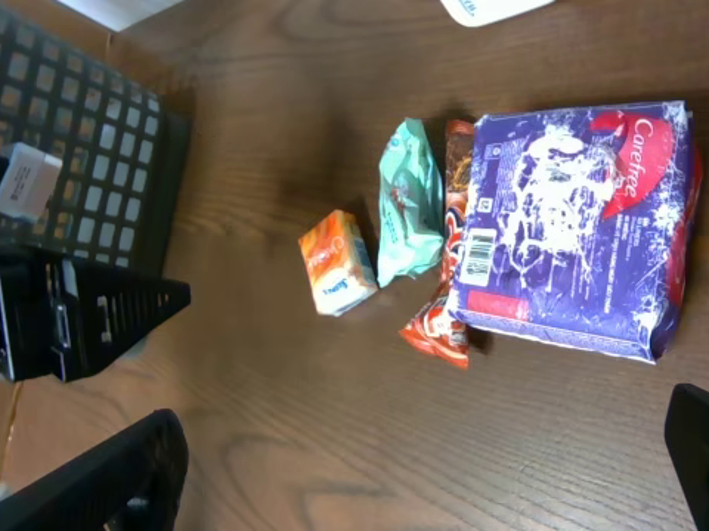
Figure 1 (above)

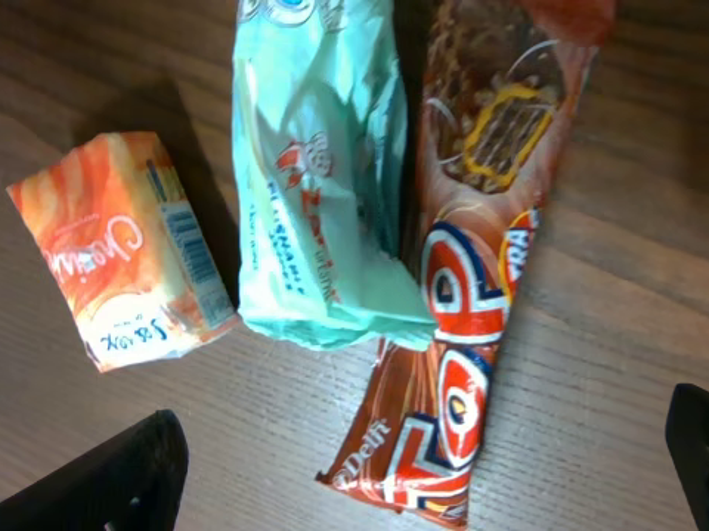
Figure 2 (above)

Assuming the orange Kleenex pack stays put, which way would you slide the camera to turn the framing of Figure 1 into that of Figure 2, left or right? right
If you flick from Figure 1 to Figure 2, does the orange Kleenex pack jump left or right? left
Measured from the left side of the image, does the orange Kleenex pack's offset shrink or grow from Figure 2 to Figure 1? grow
